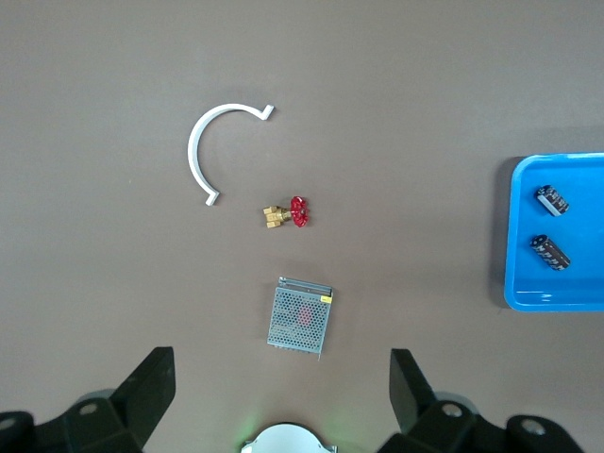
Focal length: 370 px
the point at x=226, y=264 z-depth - 67.3 cm.
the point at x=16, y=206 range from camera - 67.9 cm.
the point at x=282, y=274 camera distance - 66.9 cm.
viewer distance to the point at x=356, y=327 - 67.8 cm.
